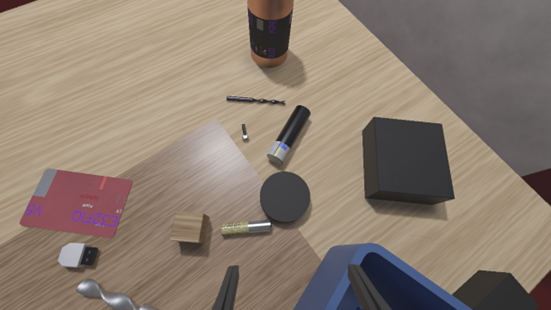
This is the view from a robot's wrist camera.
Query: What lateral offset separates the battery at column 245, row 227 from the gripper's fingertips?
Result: Left 32 mm.
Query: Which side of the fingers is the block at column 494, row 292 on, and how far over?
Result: Right 163 mm.
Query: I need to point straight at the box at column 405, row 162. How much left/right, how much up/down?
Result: Right 114 mm and up 17 mm.
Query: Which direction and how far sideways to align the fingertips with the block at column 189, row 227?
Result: Left 77 mm.
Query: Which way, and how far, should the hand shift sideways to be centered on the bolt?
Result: Left 37 mm.
